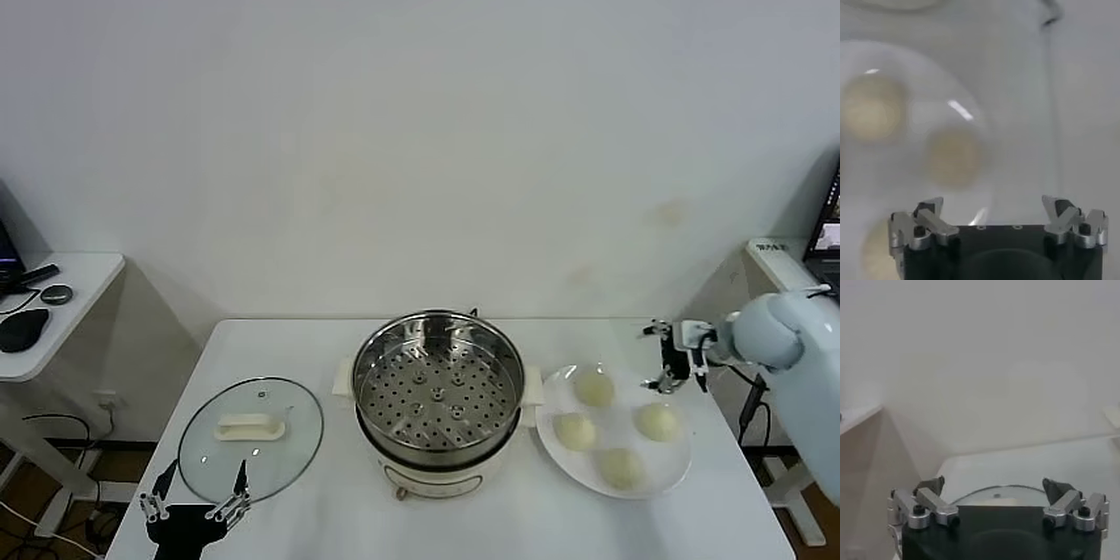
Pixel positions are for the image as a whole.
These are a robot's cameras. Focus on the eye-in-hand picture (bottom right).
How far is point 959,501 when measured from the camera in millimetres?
567

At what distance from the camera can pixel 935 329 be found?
69.1cm

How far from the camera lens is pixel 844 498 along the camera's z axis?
3.109 ft

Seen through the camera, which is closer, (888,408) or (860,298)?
(860,298)

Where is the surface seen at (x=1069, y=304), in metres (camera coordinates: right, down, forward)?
(0.223, -0.287, 0.618)

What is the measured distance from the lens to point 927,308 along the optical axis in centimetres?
67.6

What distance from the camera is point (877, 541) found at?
998 mm

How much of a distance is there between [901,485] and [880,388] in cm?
34.8

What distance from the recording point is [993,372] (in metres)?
0.701

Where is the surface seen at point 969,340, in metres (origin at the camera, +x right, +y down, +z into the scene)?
(-0.028, -0.217, 0.685)

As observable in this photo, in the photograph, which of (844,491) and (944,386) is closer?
(944,386)

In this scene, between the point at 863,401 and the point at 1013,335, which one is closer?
the point at 1013,335

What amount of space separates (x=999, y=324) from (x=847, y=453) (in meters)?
0.666

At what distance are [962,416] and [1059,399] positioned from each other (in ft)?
0.942

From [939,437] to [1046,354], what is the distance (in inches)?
15.92

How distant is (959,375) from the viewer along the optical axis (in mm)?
720

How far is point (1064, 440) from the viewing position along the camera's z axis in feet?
2.360
